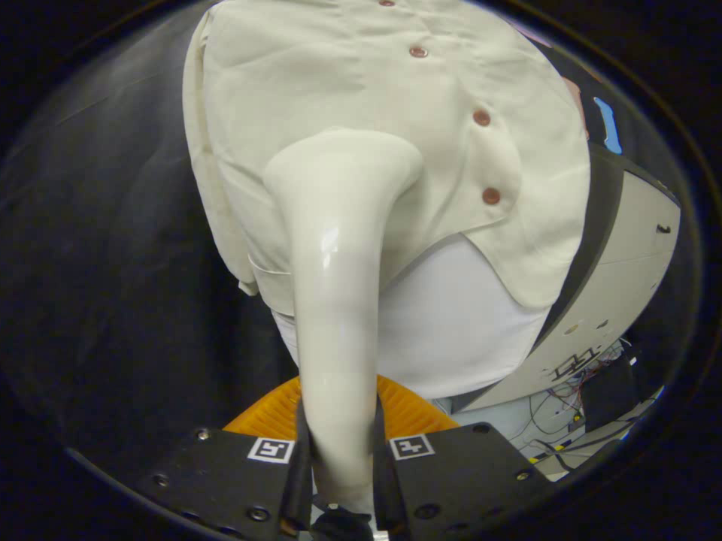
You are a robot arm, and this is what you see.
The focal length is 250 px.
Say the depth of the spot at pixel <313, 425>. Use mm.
82 millimeters
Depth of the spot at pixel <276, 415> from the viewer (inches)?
3.4 inches
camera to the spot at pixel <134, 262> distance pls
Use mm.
225 millimeters
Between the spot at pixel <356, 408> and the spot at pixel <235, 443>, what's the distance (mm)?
50 millimeters
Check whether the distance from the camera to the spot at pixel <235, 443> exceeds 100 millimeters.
nope
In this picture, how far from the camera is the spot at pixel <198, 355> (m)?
0.321 meters
